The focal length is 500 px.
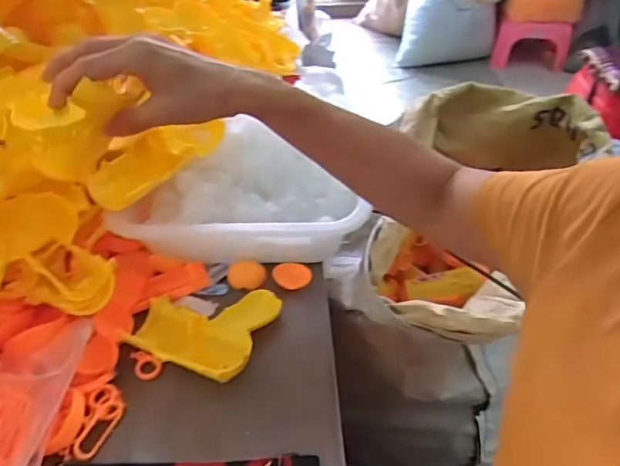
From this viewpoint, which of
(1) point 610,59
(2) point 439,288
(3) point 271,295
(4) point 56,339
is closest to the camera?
(4) point 56,339

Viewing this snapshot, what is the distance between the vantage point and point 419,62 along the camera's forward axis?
106.92 inches

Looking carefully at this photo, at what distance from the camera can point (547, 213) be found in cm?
31.6

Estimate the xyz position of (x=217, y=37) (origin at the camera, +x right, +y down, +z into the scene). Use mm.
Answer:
(-131, -277, 710)

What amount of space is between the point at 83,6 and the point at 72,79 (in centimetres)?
30.5

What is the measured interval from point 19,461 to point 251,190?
0.347 m

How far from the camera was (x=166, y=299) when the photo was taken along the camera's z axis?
546 millimetres

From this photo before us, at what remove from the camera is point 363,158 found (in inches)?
16.38

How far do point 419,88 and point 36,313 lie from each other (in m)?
2.585

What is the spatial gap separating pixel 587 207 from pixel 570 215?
12mm

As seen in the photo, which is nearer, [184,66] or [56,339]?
[184,66]

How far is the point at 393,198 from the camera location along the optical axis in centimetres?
43.4

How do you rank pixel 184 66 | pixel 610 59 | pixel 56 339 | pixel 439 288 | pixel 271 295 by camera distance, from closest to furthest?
pixel 184 66 < pixel 56 339 < pixel 271 295 < pixel 439 288 < pixel 610 59

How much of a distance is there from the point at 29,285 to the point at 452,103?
66.2 centimetres

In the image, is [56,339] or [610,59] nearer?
[56,339]

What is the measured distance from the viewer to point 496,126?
85.9cm

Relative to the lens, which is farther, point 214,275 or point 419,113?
point 419,113

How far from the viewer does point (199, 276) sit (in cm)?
57.1

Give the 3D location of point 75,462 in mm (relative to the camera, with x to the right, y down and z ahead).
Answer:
(-203, 198, 432)

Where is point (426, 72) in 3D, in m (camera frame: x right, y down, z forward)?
(0.639, -0.881, 2.756)

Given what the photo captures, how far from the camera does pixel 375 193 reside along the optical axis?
43.4 cm

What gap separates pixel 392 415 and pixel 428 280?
21.3 centimetres

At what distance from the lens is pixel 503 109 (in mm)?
854
